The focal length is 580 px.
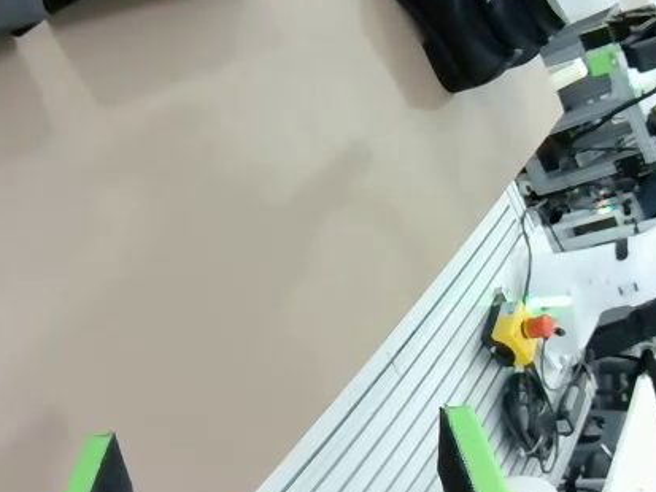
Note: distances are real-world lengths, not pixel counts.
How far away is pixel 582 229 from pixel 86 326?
280.9 centimetres

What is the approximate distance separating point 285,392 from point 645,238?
0.72 meters

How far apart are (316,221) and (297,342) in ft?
0.35

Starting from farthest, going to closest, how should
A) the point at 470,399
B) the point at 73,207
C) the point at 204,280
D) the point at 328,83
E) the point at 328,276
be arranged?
the point at 470,399, the point at 328,83, the point at 328,276, the point at 204,280, the point at 73,207

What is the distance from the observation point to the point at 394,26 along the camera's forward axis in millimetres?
664

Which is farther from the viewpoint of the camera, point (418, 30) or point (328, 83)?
point (418, 30)

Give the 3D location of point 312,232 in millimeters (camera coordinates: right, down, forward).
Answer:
(-13, -12, 493)

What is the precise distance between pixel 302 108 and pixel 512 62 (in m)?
0.32

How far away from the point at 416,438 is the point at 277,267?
41.0 cm

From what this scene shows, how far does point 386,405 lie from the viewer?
0.72m

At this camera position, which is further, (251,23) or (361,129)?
(361,129)

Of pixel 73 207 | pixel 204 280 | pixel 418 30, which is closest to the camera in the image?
pixel 73 207

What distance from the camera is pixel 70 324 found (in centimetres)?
33.1

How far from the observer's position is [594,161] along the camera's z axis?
8.518 ft

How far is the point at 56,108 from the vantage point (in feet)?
1.15

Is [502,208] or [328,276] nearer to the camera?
[328,276]

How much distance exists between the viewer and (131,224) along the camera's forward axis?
0.38 m

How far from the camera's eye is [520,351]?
876 mm

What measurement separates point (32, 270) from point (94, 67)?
0.16 metres

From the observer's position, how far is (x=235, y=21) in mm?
484

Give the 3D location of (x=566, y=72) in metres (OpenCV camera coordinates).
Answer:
(0.619, -0.448, 1.367)

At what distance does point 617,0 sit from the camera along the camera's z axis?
2002 mm

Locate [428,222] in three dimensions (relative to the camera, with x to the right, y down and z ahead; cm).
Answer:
(10.8, -2.5, 61.8)
